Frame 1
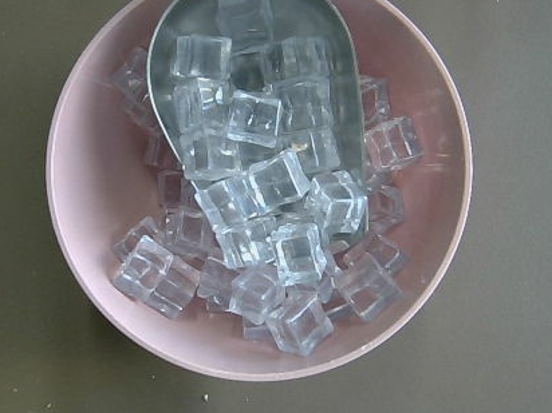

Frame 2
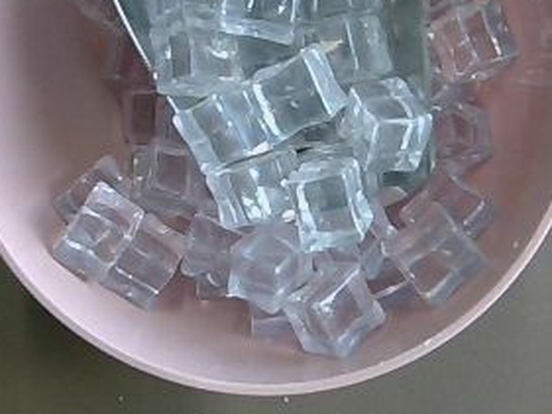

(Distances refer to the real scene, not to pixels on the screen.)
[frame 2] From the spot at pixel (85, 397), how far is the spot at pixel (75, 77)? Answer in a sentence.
distance from the spot at pixel (85, 397) to the spot at pixel (75, 77) is roughly 13.3 centimetres
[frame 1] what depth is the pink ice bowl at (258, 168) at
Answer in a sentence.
The depth of the pink ice bowl at (258, 168) is 29.9 centimetres.
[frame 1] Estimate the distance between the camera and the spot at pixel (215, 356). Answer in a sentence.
In camera coordinates, the spot at pixel (215, 356) has a depth of 30.4 centimetres.
